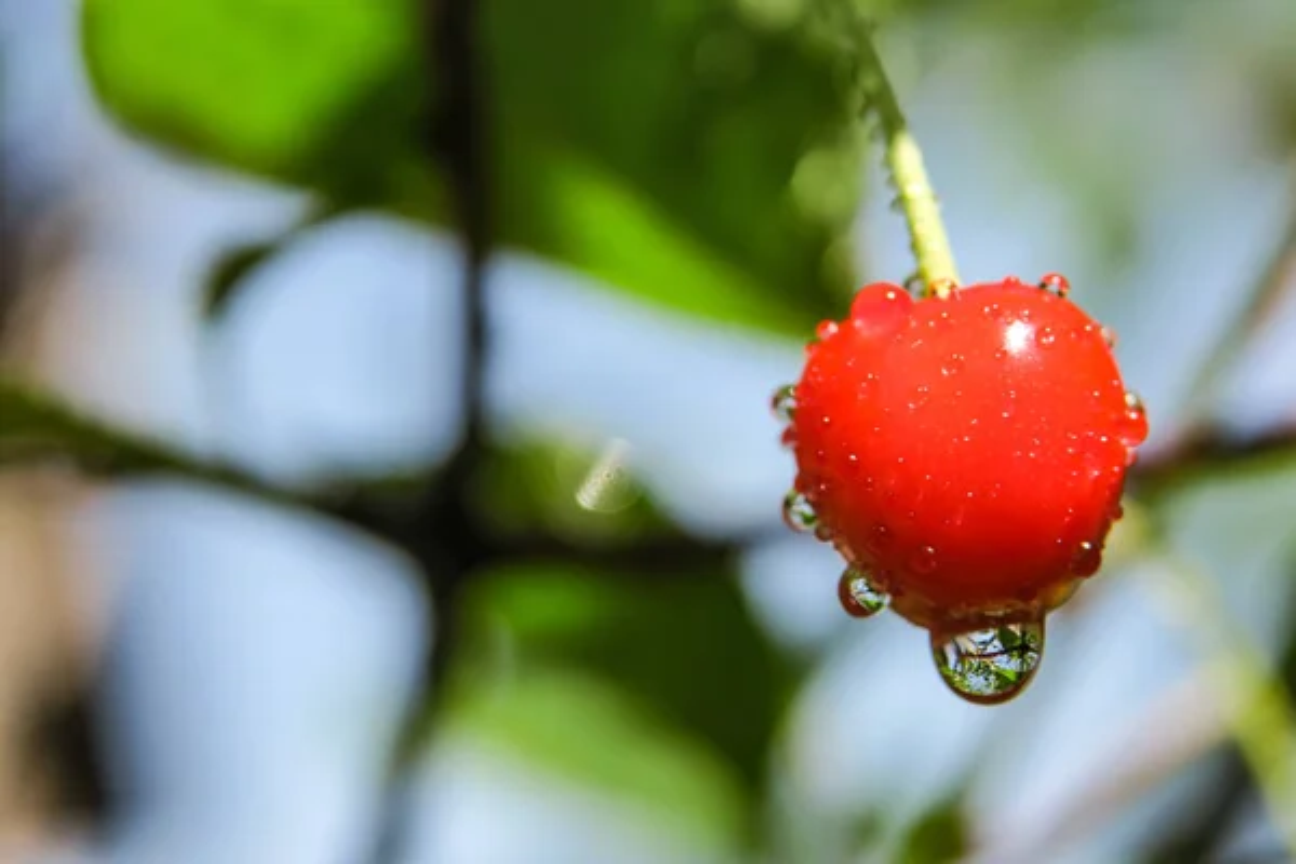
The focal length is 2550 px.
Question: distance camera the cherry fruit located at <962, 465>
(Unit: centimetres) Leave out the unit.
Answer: 9.3

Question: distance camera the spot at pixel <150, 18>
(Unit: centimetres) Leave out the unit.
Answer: 13.9

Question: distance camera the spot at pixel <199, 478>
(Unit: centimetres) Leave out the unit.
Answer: 13.2

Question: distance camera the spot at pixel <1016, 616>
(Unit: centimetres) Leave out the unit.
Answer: 9.4

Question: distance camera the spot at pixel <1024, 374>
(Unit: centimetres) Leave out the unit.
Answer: 9.4

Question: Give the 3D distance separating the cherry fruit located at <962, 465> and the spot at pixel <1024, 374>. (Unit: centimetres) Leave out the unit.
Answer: 0.4

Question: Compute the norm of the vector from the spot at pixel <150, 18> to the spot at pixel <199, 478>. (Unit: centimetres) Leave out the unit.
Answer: 2.6

